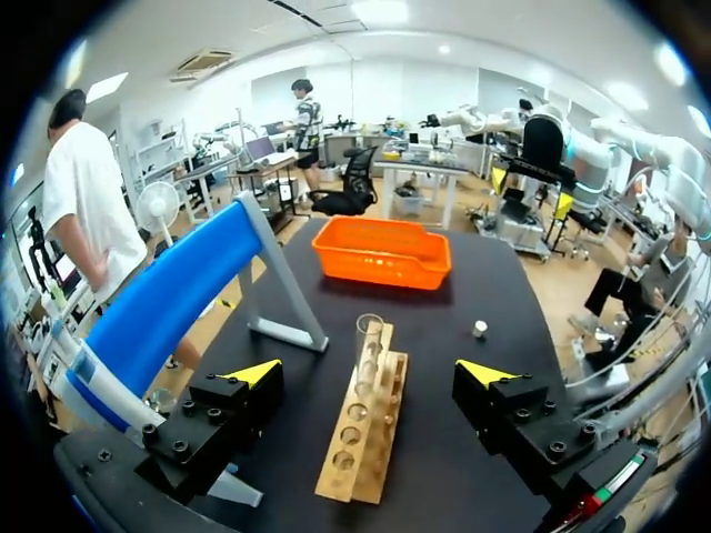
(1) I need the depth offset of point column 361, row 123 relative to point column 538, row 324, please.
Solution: About 3361 mm
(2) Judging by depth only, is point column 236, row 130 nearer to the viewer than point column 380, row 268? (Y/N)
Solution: N
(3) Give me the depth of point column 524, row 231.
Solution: About 1804 mm
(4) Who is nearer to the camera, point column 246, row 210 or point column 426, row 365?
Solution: Point column 246, row 210
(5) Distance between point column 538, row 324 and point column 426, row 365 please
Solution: About 289 mm
